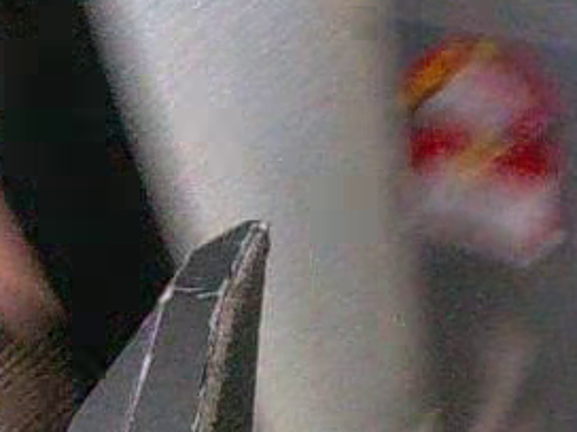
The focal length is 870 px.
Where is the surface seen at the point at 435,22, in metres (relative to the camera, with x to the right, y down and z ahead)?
(0.060, -0.079, 0.346)

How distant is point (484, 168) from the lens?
1.234 ft

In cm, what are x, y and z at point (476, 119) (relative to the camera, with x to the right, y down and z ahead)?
(7.9, -4.1, 36.2)

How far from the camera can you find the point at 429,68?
0.36 metres

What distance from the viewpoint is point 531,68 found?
334 mm

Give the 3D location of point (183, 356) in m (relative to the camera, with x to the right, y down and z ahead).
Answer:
(-0.010, 0.013, 0.083)

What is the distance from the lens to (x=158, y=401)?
0.255 ft

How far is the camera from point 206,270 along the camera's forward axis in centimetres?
9.6

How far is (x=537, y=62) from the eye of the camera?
1.083 ft

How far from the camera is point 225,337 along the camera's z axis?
86 mm

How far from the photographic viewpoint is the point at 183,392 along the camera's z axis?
0.259 ft

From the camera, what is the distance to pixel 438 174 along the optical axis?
15.58 inches
